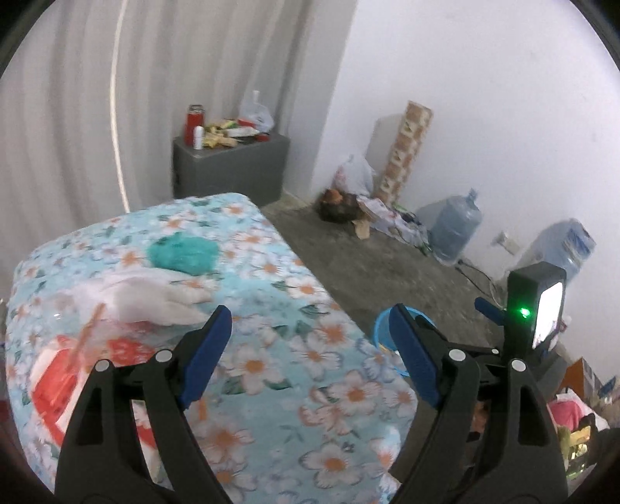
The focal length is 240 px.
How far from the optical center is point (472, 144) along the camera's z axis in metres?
1.104

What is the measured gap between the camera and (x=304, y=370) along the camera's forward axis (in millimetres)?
265

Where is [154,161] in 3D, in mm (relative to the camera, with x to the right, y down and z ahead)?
(-721, -392, 865)

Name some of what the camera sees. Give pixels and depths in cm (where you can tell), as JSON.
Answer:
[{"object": "white crumpled bag", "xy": [155, 298], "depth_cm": 22.4}, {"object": "floral blue cloth", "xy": [279, 349], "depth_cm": 27.7}, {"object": "grey cabinet", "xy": [228, 166], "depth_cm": 96.5}, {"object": "red-and-clear plastic wrapper", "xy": [74, 372]}, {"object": "crumpled teal wad", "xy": [181, 253], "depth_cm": 29.6}, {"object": "patterned box", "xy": [407, 151], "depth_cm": 124.2}]

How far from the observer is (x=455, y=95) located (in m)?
1.033

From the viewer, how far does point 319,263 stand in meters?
1.101

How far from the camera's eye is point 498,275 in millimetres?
1270

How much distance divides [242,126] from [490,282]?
1805mm

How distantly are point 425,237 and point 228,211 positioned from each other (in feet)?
4.050

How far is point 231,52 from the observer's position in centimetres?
87.0

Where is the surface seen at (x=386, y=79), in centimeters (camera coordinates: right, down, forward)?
(48.6, -108.4, 121.4)

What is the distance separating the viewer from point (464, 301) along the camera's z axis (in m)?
1.100

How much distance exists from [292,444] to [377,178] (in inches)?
61.76

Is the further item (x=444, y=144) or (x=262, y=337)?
(x=444, y=144)

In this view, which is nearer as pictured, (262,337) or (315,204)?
(262,337)

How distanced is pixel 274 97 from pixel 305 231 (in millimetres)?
861

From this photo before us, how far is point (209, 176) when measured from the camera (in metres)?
0.920

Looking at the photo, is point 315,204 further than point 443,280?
Yes
